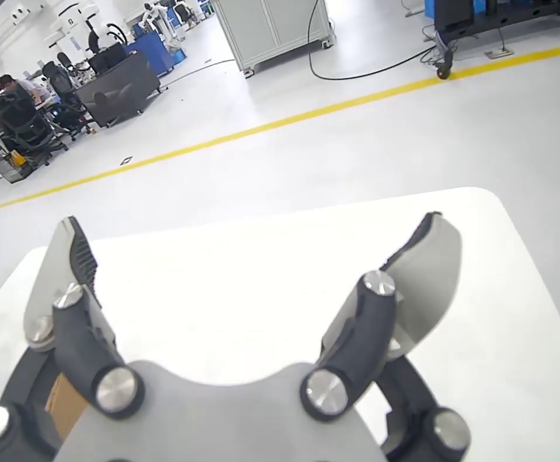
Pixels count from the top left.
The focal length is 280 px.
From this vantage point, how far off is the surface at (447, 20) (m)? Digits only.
1.60

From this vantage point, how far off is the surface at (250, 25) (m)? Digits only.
2.27

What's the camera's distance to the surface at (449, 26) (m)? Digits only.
1.63

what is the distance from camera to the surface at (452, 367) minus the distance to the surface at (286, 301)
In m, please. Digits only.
-0.09

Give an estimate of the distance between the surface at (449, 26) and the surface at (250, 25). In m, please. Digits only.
1.56

